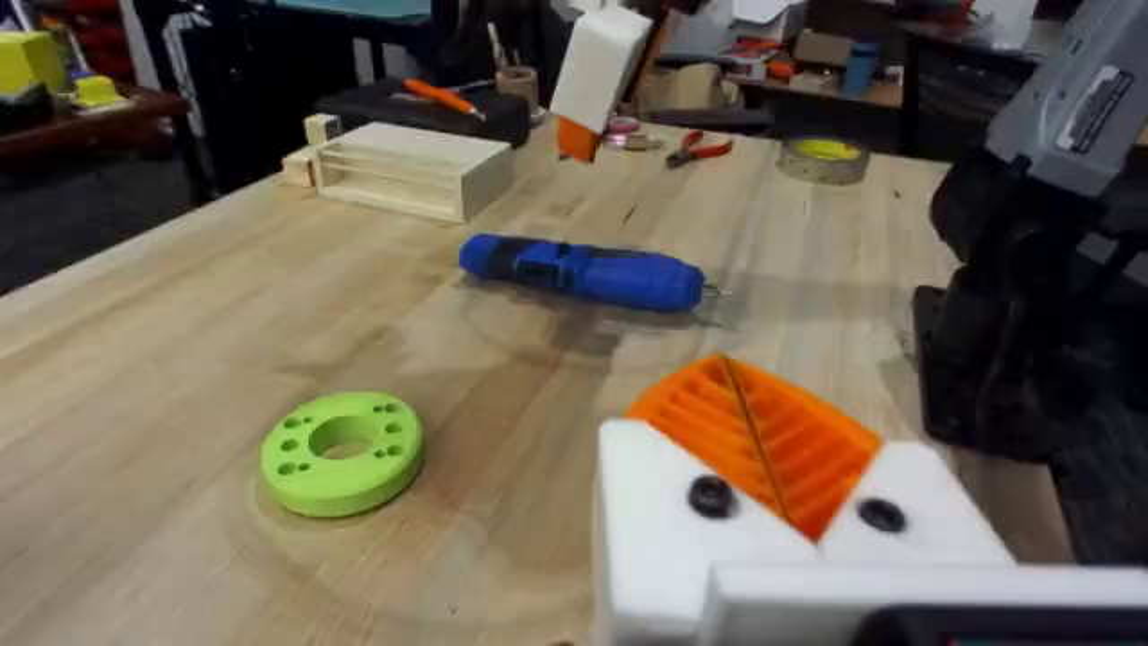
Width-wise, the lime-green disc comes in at 8.7 centimeters.
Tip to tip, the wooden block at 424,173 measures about 20.8 centimeters.
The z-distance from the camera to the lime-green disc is 34.5 centimeters.
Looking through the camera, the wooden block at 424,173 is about 67.5 centimeters away.
